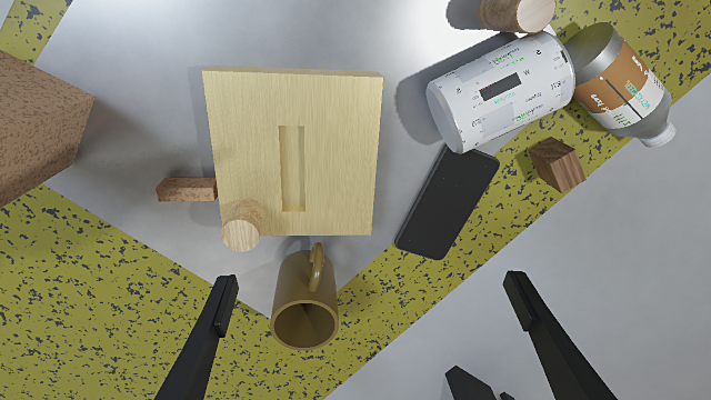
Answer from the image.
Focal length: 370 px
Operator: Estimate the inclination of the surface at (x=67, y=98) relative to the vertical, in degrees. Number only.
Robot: 0
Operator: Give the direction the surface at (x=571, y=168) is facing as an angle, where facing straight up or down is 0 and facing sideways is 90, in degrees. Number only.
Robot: 0
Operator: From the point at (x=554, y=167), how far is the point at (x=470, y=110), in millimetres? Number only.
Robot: 131
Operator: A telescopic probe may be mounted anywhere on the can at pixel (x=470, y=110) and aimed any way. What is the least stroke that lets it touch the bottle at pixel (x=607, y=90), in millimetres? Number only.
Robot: 5
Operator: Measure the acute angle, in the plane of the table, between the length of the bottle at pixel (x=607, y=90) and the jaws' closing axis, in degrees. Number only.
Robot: 36
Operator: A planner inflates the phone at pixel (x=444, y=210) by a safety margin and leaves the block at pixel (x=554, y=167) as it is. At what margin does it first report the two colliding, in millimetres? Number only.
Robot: 35
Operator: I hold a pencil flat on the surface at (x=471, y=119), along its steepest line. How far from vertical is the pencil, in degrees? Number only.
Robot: 85
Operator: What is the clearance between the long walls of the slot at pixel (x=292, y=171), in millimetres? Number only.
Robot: 24
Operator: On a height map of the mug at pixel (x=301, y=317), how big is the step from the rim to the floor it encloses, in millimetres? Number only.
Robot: 86
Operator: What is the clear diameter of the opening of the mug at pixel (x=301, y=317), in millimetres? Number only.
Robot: 63
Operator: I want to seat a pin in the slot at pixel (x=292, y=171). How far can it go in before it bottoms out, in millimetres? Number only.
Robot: 11
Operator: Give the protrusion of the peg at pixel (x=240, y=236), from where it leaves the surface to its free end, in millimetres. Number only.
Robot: 44
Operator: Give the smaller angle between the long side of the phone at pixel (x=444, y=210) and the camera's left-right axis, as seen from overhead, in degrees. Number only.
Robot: 68
